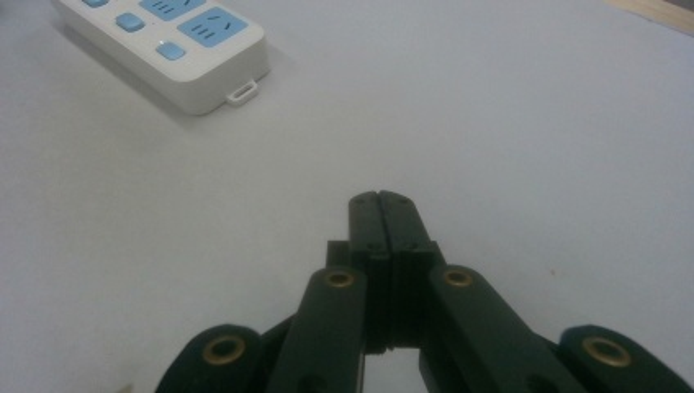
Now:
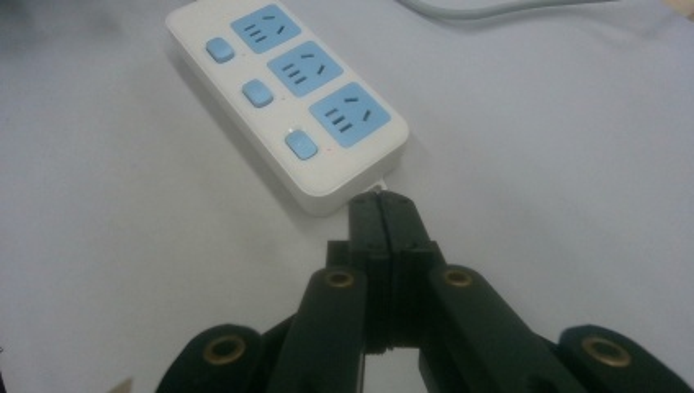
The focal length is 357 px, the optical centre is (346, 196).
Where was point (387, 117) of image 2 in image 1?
[245, 25]
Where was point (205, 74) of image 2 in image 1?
[81, 16]
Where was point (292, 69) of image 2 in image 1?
[161, 5]
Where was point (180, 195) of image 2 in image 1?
[69, 120]
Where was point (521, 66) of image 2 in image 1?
out of view
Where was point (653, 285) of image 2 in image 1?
[489, 121]
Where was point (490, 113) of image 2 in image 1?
[346, 30]
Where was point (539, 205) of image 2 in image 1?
[392, 83]
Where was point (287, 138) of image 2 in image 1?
[158, 48]
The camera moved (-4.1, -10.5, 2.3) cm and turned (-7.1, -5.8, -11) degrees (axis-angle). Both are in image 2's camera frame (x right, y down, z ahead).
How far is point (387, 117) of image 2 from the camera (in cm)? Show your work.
Same point in image 1: (245, 25)
Lens distortion: small
Corrected for the turn = (245, 25) rotated by (7.1, 5.8, 11) degrees = (317, -43)
Parallax in y = -43 - 117 = -160 px
Pixels from centre = -43 - 196 = -239 px
Depth = (focal length * move down - pixels from centre * move ahead) / parallax = (357 * (-10.5) - (-239) * 2.3) / (-160) = (-3748.5 - (-549.7)) / (-160) = -3198.8 / (-160) = 20.0 cm
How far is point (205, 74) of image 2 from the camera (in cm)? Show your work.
Same point in image 1: (81, 16)
Lens distortion: small
Corrected for the turn = (81, 16) rotated by (7.1, 5.8, 11) degrees = (158, -75)
Parallax in y = -75 - 74 = -149 px
Pixels from centre = -75 - 196 = -271 px
Depth = (focal length * move down - pixels from centre * move ahead) / parallax = (357 * (-10.5) - (-271) * 2.3) / (-149) = (-3748.5 - (-623.3)) / (-149) = -3125.2 / (-149) = 21.0 cm
